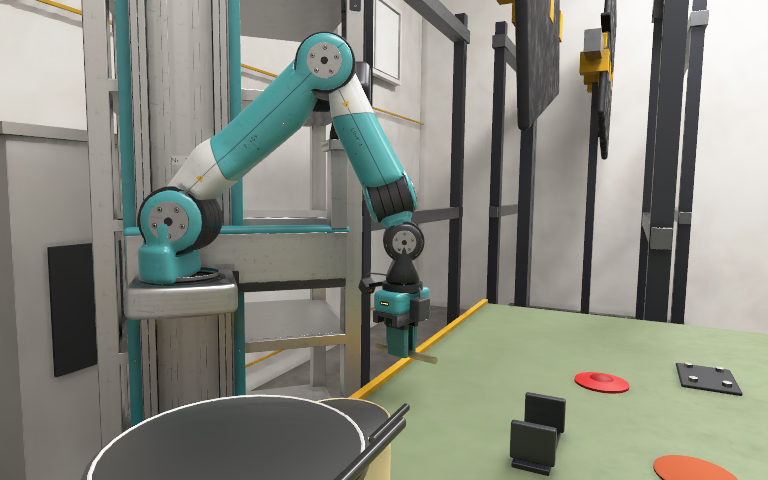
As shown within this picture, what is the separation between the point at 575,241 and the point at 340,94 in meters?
4.391

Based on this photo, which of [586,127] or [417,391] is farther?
[586,127]

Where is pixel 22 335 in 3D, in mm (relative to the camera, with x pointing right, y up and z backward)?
(-877, -232, -1242)

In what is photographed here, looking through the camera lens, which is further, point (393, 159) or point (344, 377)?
point (344, 377)

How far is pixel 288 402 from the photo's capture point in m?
0.431

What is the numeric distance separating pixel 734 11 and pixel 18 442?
523.4 centimetres

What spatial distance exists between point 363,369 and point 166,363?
129.5 centimetres

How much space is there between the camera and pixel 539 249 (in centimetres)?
492.9

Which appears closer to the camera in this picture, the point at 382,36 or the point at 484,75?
the point at 382,36

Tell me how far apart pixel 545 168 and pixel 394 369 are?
13.776ft

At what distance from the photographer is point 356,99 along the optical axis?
0.817 meters

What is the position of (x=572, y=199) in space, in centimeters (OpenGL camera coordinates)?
(175.4, 37.7, -476.1)

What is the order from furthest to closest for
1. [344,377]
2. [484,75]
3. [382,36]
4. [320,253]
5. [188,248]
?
1. [484,75]
2. [382,36]
3. [344,377]
4. [320,253]
5. [188,248]

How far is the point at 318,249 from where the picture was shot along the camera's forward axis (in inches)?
40.84

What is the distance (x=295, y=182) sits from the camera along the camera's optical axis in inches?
134.57

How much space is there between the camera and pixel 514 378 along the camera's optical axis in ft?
3.371

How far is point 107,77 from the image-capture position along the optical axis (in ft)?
3.090

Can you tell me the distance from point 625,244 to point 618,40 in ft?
5.894

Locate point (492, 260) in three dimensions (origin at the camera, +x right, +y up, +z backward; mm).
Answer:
(755, -143, -3560)

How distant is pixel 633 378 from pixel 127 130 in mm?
1100

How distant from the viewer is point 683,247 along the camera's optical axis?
10.018ft

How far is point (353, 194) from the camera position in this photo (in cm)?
111.9

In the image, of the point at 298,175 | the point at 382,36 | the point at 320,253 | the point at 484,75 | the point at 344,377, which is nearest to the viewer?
the point at 320,253
